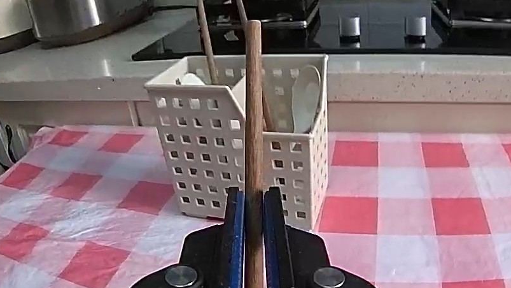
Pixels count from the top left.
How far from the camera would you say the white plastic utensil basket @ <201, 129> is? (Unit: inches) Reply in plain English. That's 13.4in.
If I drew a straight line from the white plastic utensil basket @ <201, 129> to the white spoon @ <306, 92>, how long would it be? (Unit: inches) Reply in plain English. ~4.1in
